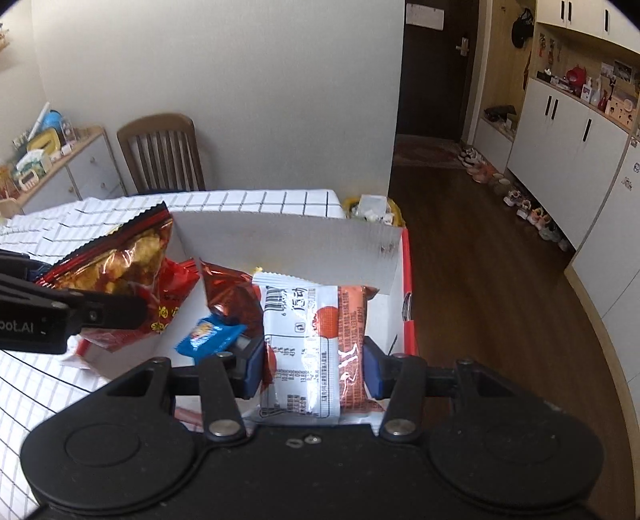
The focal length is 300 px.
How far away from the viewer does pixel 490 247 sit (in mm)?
1545

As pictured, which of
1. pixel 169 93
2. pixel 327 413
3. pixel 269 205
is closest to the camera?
pixel 327 413

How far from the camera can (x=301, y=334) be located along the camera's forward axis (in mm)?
138

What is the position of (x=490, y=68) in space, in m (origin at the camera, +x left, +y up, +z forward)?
(-1.557, 1.808, 1.819)

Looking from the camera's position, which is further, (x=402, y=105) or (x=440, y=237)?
(x=402, y=105)

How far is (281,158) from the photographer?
119.1 cm

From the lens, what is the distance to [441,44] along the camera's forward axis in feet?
6.135

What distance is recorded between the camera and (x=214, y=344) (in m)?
0.275

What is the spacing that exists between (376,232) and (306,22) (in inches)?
38.06

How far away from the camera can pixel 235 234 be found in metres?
0.341

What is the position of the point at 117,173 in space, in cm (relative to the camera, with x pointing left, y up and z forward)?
(95.1, 48.5, 115.6)

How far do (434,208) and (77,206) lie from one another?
1874 millimetres

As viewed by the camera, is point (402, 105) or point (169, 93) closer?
point (169, 93)

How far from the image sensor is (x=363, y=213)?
1197 millimetres

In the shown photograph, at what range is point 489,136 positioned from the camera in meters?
2.094

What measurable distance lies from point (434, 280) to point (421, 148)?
1610mm

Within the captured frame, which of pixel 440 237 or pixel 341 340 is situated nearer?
pixel 341 340

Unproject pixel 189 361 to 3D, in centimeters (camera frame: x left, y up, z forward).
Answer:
(14.1, -10.0, 30.8)

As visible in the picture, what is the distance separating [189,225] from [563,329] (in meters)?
1.663

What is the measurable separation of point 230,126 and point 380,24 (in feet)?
2.347

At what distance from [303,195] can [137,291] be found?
42.6 centimetres

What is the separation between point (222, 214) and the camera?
0.324 meters

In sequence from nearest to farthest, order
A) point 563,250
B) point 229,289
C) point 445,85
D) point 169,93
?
point 229,289 → point 169,93 → point 563,250 → point 445,85
